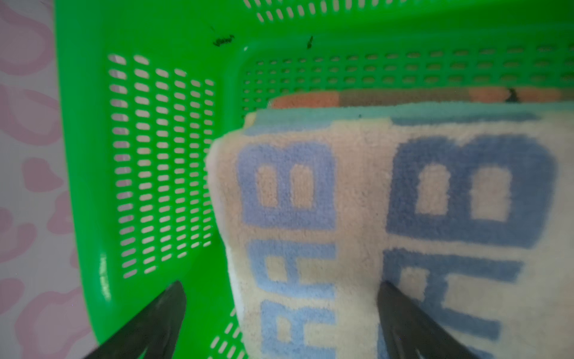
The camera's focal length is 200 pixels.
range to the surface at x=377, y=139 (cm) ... 8.2
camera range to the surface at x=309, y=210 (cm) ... 9.5
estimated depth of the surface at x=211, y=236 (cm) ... 18.8
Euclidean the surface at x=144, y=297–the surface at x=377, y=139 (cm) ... 17.8
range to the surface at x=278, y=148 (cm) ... 9.5
